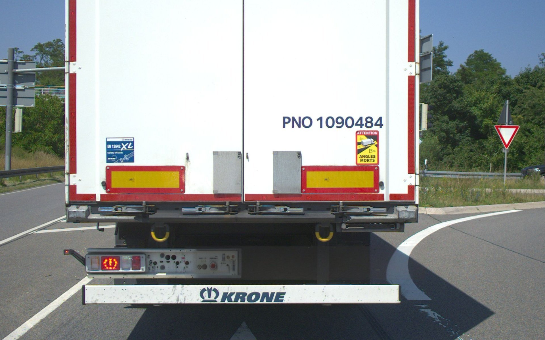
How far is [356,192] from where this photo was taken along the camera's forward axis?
7.00m

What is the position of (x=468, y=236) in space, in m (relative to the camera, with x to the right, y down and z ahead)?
(3.68, 1.29, 18.08)

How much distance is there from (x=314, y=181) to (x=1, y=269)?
270 inches

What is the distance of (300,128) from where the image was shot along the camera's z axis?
23.7ft

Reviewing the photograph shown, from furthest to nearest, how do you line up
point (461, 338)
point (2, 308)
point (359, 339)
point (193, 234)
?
point (2, 308), point (193, 234), point (461, 338), point (359, 339)

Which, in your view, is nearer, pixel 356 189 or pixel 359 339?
pixel 356 189

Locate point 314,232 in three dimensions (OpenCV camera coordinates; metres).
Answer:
(0.41, 0.60, 8.95)

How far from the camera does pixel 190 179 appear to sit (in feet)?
23.0

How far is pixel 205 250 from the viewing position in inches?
394

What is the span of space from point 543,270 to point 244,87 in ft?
22.9

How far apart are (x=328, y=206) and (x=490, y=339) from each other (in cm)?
218

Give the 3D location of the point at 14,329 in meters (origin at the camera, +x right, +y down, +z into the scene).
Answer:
(-2.22, 1.40, 8.44)

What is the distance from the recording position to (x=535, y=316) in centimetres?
933

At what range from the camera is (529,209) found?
2686cm

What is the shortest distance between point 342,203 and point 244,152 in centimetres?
88

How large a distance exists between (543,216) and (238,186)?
19040mm

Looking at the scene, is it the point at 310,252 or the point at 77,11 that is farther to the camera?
the point at 310,252

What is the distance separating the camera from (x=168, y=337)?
7.88m

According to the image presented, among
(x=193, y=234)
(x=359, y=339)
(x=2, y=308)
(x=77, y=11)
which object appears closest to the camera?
(x=77, y=11)

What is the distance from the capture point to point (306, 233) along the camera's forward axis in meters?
8.98

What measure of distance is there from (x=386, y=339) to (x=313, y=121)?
6.03 feet

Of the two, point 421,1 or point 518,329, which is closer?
point 421,1

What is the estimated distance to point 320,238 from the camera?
893cm
